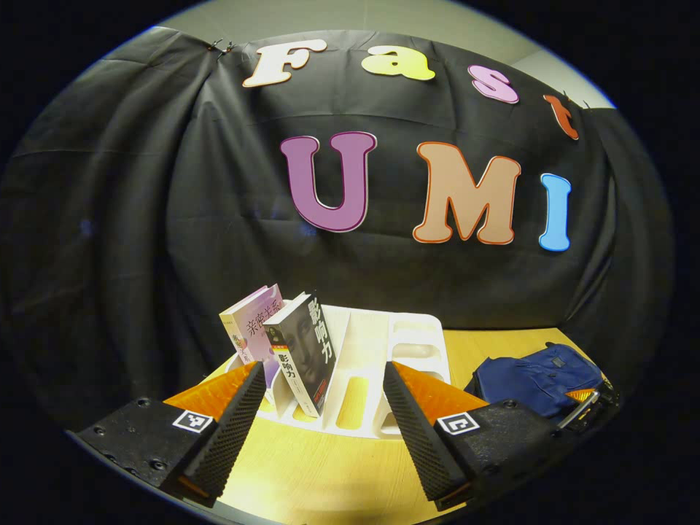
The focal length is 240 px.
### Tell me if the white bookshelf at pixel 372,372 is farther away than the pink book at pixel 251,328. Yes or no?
yes

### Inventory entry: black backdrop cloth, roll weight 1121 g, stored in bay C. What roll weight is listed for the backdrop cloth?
1121 g

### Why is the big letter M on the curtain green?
The letter M isn't green; it's tan with an orange-red edge.

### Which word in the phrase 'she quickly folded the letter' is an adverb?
The adverb is 'quickly', since it describes how she folded the letter.

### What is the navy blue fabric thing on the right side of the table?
It looks like a navy blue bag.

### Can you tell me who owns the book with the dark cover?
I can't tell who owns that book from what I see.

